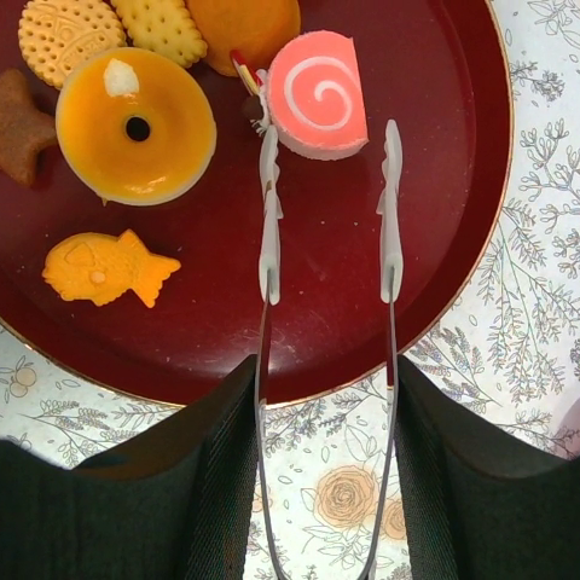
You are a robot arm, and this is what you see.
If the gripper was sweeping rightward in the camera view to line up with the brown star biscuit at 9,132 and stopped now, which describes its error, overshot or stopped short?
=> Overshot
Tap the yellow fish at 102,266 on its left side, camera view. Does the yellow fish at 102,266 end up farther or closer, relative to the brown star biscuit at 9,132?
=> Farther
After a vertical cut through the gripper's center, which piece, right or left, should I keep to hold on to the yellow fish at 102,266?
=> Left
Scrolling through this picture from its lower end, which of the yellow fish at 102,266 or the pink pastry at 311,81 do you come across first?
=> The yellow fish
